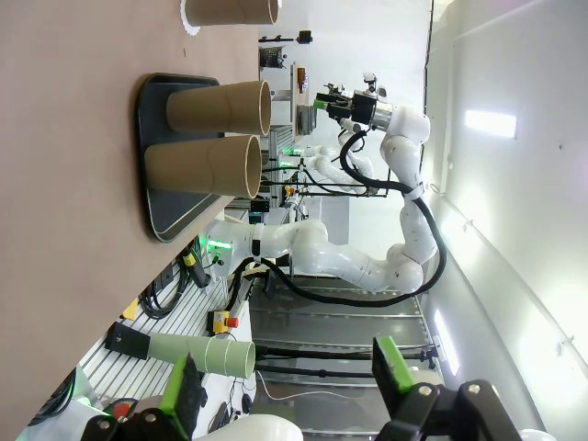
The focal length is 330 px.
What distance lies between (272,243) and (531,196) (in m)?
2.335

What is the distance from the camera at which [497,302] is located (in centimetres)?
247.8

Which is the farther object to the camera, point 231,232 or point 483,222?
point 483,222

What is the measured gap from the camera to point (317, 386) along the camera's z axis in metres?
3.113

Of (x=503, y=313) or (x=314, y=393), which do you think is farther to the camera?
(x=314, y=393)

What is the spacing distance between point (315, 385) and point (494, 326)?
1.824 meters

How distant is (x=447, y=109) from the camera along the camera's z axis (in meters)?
3.978

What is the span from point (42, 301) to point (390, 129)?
88.5 cm

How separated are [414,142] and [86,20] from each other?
846 mm

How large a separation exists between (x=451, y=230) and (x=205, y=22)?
3.776m

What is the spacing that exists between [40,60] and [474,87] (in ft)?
13.252

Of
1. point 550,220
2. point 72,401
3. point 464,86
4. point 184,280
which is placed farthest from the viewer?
point 464,86

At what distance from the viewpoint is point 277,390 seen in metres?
3.058

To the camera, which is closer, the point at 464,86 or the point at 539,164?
the point at 539,164

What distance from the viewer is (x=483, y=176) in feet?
9.906

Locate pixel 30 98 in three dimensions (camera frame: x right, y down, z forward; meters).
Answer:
(-0.234, -0.118, 0.222)

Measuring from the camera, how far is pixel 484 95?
2.936 meters

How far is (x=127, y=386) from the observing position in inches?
24.12

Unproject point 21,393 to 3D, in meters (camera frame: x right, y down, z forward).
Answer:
(-0.252, 0.157, 0.213)

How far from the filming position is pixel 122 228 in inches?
16.10

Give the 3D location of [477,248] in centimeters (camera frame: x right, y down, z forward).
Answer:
(191.5, 20.7, 300.1)

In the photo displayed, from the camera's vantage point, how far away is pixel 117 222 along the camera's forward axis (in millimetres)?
395

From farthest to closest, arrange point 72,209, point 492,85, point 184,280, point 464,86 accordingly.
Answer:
point 464,86 > point 492,85 > point 184,280 > point 72,209
